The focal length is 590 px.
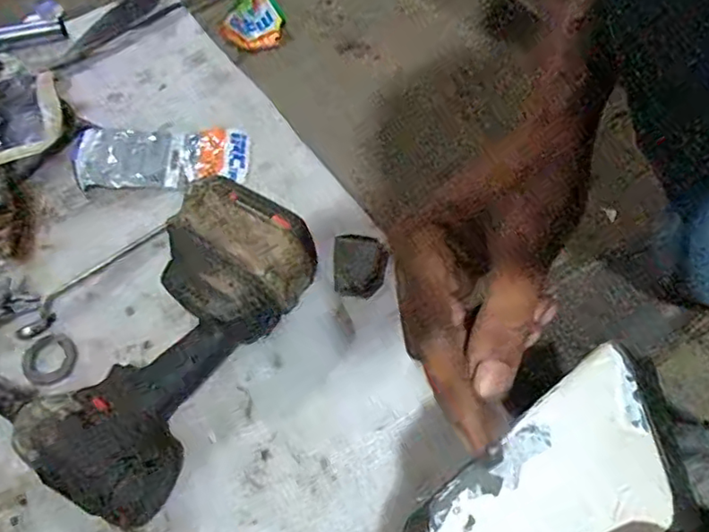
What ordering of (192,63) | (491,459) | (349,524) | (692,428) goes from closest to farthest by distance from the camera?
(491,459)
(692,428)
(349,524)
(192,63)

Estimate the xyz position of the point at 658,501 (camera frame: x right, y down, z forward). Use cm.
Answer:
(11.3, 8.7, 21.9)

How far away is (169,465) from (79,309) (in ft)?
0.600

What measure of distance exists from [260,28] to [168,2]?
143 mm

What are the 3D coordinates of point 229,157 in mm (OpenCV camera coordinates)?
(-131, -114, 625)

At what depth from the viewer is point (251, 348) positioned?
0.506 metres

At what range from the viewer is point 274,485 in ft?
1.488

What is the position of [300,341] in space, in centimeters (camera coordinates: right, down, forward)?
(-4.6, 6.4, 50.6)

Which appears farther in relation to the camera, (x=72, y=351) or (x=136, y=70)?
(x=136, y=70)

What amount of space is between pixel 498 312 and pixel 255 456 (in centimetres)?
28.9

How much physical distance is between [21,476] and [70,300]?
15.3 centimetres

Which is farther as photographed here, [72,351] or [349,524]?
[72,351]

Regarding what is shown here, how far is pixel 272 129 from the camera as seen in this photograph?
0.641 meters

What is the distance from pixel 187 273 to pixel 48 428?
0.150 metres

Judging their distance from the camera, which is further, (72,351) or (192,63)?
(192,63)

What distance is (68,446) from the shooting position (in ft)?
1.430

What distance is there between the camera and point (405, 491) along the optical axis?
43.4 cm

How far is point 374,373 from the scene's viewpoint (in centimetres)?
48.0

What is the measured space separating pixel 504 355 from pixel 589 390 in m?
0.036

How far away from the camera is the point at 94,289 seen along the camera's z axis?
1.813ft

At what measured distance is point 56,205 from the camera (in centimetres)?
61.1

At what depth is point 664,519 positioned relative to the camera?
0.216 meters

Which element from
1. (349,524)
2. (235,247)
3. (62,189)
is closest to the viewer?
(349,524)
